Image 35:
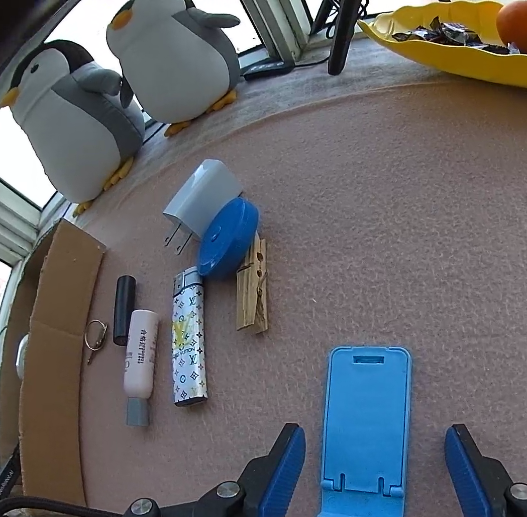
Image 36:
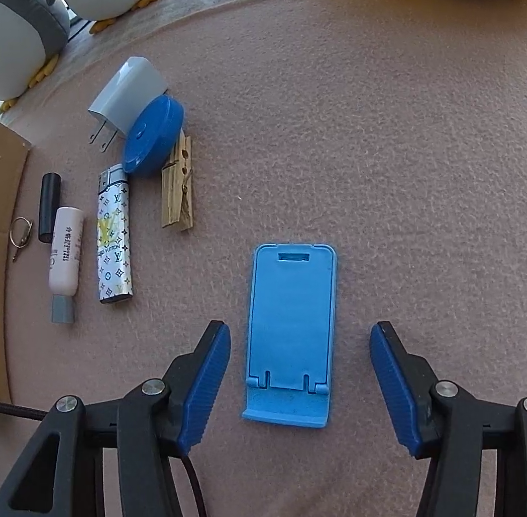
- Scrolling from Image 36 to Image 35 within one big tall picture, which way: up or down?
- Up.
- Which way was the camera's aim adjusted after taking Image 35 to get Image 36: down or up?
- Down.
